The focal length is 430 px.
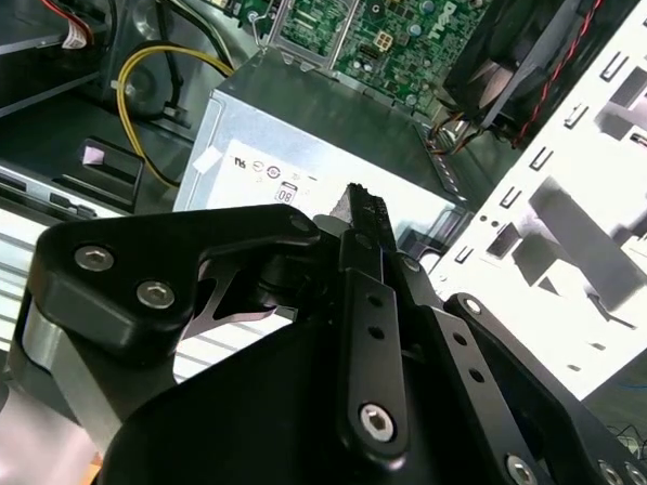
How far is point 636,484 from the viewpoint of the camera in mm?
75

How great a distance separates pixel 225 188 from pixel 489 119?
133 millimetres

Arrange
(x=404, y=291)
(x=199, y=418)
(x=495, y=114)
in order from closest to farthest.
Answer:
1. (x=199, y=418)
2. (x=404, y=291)
3. (x=495, y=114)

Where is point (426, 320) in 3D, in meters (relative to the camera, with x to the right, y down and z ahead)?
(0.023, 0.017, 0.095)

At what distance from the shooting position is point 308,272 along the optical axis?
113mm

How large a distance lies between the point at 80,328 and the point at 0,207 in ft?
0.640

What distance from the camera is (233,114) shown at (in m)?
0.202

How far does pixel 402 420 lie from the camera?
64 millimetres

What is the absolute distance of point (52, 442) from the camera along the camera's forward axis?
0.398 meters

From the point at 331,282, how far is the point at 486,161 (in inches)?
7.53

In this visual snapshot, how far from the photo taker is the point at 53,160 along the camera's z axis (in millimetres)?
238

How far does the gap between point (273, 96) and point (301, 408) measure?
18.9 centimetres

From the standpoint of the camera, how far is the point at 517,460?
6.4cm

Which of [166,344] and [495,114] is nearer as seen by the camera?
[166,344]

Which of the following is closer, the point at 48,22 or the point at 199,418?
the point at 199,418

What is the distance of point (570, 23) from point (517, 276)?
0.309 metres

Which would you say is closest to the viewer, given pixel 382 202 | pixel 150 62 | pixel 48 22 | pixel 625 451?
pixel 625 451

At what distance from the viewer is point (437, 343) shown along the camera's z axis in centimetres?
8.7

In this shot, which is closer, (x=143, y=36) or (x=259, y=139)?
(x=259, y=139)

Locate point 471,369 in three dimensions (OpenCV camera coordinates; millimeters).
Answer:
(29, 25, 82)

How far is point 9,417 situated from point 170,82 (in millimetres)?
338

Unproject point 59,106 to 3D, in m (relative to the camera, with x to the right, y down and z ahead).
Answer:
(-0.189, -0.097, 0.305)

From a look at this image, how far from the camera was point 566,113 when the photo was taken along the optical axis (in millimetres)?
180
